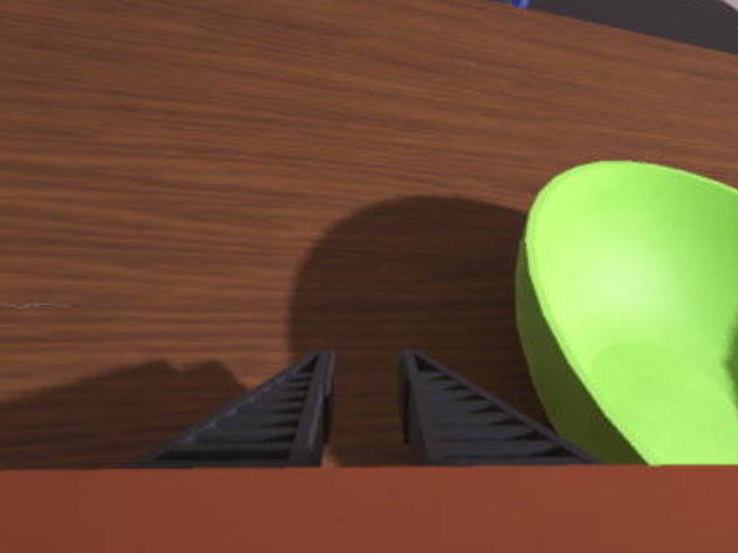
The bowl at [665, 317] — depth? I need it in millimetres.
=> I'd say 246mm.
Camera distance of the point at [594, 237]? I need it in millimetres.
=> That's 236mm.
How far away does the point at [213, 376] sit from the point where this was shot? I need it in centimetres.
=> Around 17.8cm.
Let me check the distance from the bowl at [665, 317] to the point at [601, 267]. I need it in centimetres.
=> Close to 3.9cm.
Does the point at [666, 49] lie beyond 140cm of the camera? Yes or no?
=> No.
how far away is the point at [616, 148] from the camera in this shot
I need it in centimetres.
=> Close to 37.4cm.
